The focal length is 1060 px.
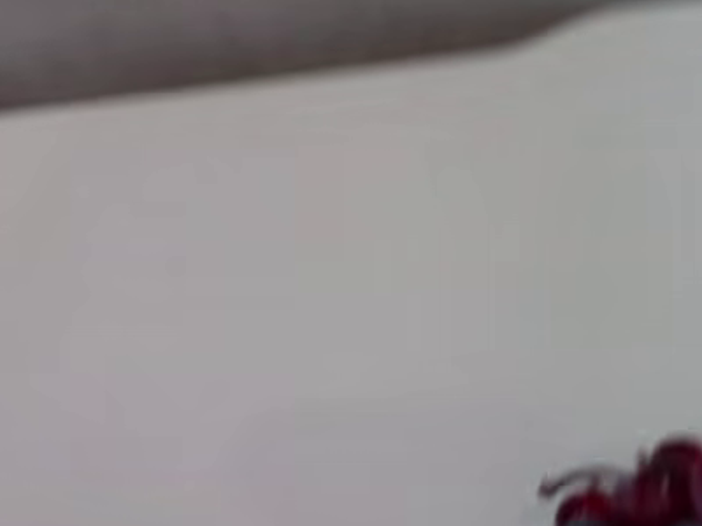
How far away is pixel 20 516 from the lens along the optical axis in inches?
15.56

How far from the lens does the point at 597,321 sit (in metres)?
0.377

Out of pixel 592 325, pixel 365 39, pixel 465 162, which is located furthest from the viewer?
pixel 365 39

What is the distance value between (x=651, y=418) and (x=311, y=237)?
0.177 metres

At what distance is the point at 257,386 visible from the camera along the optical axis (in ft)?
1.331

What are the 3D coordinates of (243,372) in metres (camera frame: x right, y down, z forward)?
(-0.041, 0.042, 0.414)

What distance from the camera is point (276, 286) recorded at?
17.46 inches

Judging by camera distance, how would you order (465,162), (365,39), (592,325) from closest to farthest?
(592,325)
(465,162)
(365,39)

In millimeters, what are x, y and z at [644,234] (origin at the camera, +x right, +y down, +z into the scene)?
(112, -11, 401)

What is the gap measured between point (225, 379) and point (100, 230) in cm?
13.3

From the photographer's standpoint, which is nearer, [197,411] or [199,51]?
[197,411]

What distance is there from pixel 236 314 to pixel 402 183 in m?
0.094

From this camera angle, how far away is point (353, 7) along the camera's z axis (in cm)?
55.3

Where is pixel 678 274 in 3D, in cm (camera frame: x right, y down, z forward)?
(11.9, 0.4, 38.1)

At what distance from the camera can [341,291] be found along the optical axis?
430mm

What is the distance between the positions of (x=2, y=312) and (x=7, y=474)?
0.098 m

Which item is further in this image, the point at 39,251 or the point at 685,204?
the point at 39,251

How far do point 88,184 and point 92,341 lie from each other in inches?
4.44

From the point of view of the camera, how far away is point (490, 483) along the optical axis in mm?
340

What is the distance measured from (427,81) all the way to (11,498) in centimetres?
26.2

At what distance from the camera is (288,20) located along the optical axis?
1.858 feet

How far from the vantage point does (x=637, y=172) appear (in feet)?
1.402

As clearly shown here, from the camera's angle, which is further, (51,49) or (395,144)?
(51,49)
